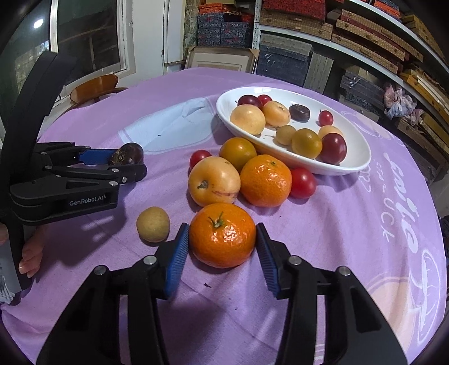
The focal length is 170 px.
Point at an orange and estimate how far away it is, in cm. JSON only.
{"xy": [222, 231], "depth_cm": 10.1}
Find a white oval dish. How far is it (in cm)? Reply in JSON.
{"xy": [357, 159], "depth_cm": 19.0}
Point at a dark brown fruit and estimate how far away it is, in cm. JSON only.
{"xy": [130, 154], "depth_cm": 17.1}
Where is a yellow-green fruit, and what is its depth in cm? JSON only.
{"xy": [153, 221], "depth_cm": 12.0}
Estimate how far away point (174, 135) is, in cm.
23.5
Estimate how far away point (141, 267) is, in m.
0.067
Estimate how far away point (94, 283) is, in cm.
5.1
